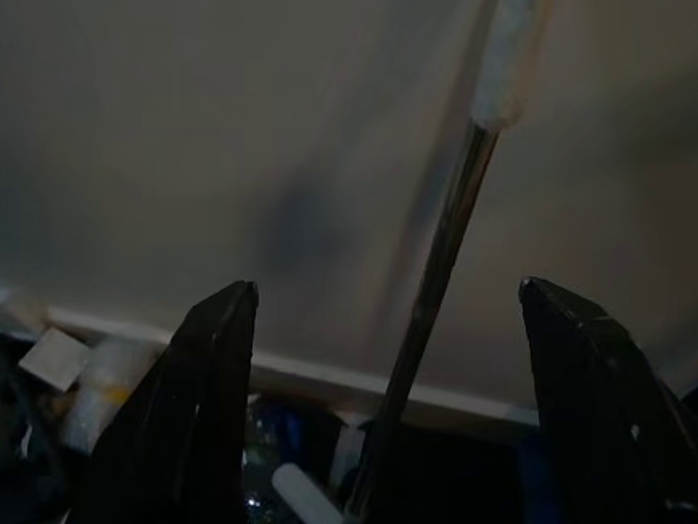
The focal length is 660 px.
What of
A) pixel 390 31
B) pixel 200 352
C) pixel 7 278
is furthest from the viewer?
pixel 7 278

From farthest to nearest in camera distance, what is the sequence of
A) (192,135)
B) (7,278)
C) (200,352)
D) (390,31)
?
(7,278) > (192,135) > (390,31) > (200,352)

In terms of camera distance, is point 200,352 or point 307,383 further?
point 307,383

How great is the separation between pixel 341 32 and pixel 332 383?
47.4cm

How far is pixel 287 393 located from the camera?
2.565 ft

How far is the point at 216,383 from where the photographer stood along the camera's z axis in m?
0.086

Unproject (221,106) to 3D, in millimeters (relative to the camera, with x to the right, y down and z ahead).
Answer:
(-80, -97, 411)

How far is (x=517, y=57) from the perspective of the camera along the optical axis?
10.82 inches

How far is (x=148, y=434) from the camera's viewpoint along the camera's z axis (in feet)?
0.246

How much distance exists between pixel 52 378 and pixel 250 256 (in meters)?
0.322

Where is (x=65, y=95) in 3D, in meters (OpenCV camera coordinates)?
(-0.185, -0.109, 0.427)

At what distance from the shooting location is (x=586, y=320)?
3.65 inches

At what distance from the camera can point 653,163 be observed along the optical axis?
0.381 m

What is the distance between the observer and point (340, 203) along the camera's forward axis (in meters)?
0.472

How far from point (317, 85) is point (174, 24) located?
0.086 meters

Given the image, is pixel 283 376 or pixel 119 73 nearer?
pixel 119 73

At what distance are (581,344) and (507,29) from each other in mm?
218

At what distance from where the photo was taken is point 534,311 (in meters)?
0.109

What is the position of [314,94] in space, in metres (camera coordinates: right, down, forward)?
(-0.020, -0.099, 0.387)

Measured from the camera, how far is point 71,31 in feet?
1.249

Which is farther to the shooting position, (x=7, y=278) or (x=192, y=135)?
(x=7, y=278)

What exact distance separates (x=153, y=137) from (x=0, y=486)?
0.443m

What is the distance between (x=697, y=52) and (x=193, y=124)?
0.294 m
